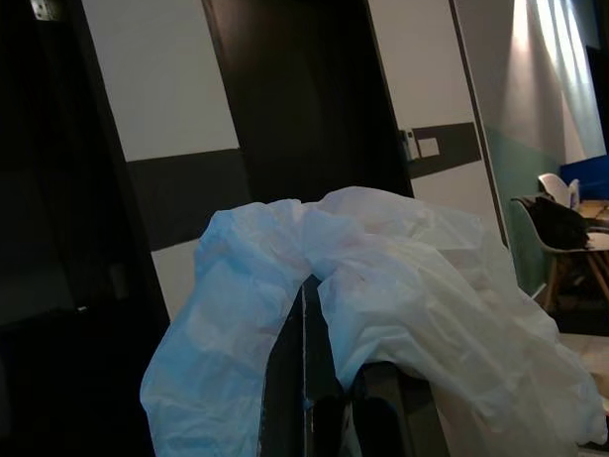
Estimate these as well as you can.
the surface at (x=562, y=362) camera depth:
0.11 m.
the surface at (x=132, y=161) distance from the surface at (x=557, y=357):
0.97 m.
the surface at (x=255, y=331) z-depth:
0.11 m.
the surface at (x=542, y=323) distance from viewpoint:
0.11 m.
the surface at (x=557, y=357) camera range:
0.11 m.
